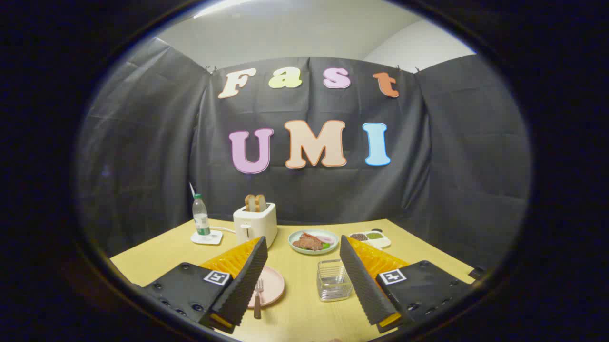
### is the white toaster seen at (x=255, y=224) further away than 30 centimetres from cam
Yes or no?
Yes

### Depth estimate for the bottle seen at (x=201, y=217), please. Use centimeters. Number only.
50.6

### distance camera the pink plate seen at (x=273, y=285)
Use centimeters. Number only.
32.2

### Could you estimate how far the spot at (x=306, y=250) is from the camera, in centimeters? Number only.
50.9

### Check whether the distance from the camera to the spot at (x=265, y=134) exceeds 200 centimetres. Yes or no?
No

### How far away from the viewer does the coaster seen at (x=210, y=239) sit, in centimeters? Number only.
53.1

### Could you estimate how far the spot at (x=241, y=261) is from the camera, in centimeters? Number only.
9.2

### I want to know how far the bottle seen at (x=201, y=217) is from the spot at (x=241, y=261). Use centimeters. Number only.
57.7

